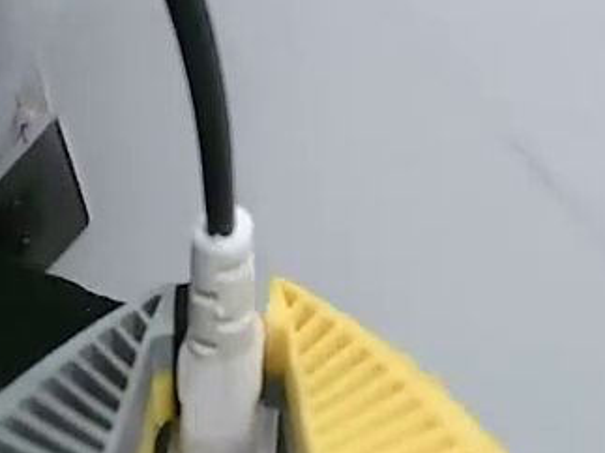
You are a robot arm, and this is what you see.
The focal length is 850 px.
The 3D distance between the spot at pixel (165, 263) and the spot at pixel (435, 122) comes to 18.0 inches.
The spot at pixel (57, 32) lies at a distance from the spot at pixel (585, 240) of about 38.6 inches.
The distance from the camera to the spot at pixel (435, 122) is 38.6 inches.
